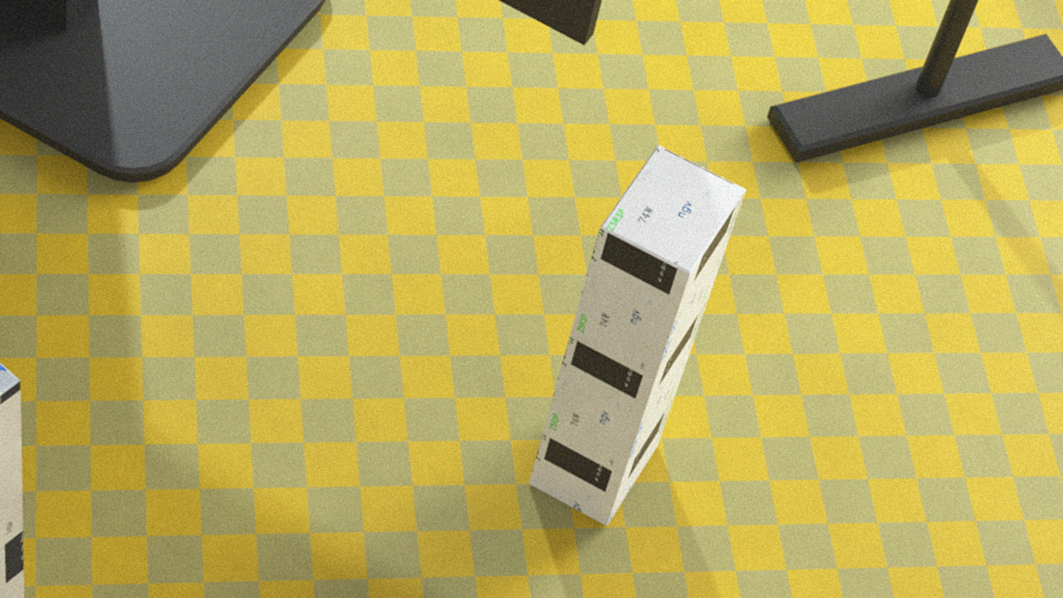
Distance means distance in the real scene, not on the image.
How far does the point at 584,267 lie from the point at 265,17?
0.197 metres

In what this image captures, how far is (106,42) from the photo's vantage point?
1.182 meters

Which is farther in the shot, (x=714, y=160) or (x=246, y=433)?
(x=714, y=160)

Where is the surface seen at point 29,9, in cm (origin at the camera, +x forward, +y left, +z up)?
(118.5, 23.3, 13.4)

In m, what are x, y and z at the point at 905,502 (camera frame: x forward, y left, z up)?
(1.108, -0.162, -0.089)

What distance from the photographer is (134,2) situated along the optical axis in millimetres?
1199

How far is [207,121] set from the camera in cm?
116.5

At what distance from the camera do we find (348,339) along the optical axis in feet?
3.659

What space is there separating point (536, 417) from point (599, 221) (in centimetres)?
11.6

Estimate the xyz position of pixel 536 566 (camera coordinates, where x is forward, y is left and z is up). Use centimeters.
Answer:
(106.1, -0.2, -11.1)

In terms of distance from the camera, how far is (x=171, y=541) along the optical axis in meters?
1.042

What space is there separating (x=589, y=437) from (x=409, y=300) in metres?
0.134

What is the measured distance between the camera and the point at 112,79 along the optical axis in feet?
3.838

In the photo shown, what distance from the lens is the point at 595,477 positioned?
41.57 inches

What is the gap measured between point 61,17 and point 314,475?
0.261 meters

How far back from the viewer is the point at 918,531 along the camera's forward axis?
1100 mm

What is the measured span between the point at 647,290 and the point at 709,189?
45 mm

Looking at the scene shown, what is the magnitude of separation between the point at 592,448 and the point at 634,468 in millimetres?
31

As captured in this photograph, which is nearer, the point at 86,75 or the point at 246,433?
the point at 246,433

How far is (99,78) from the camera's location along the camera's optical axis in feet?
3.835
